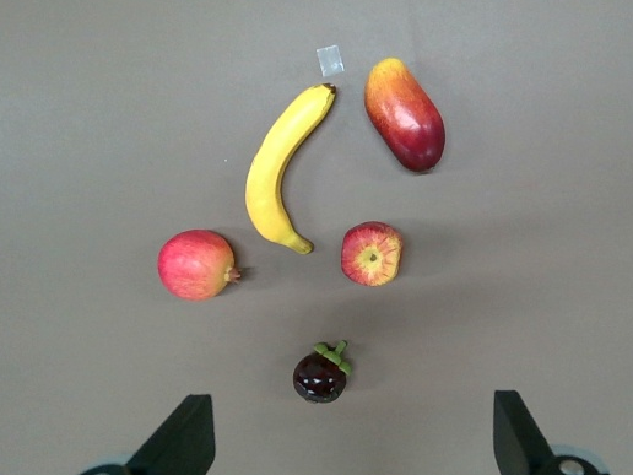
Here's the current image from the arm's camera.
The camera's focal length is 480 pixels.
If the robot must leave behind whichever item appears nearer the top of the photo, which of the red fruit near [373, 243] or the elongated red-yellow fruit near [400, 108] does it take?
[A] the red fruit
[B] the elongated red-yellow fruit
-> A
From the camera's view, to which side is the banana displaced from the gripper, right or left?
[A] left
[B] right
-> A
